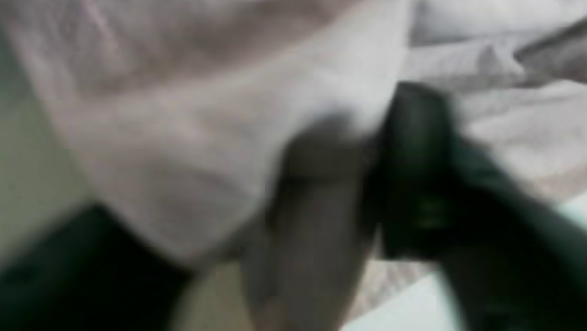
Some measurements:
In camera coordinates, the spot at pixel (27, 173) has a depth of 10.2 centimeters.
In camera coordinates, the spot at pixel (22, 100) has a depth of 9.7 centimeters.
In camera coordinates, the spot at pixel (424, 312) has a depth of 17.0 centimeters.
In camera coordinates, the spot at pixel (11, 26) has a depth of 8.8 centimeters.
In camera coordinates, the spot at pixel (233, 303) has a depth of 13.2 centimeters.
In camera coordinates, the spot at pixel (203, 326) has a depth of 12.9 centimeters.
